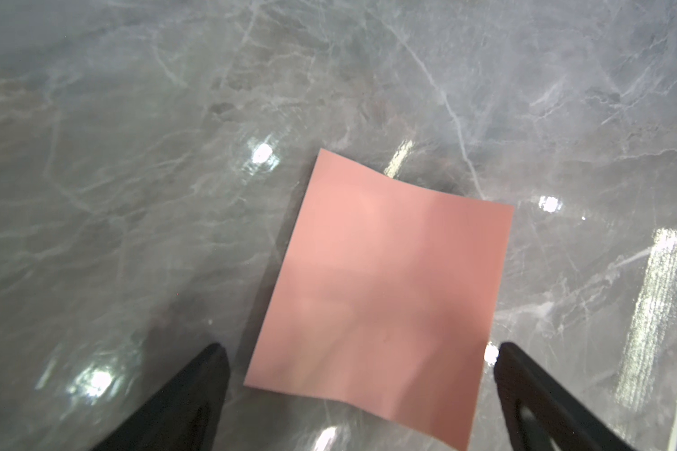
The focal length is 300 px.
How wide does the hand have to open to take the thin pink paper page, in inches? Digits only.
Answer: 3.1
